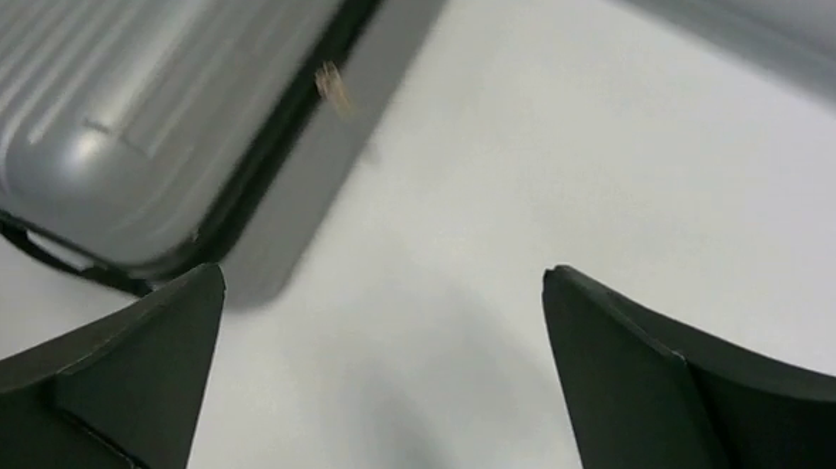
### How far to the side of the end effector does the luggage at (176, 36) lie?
From here, 113 mm to the left.

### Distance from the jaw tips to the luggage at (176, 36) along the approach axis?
Close to 183 mm.

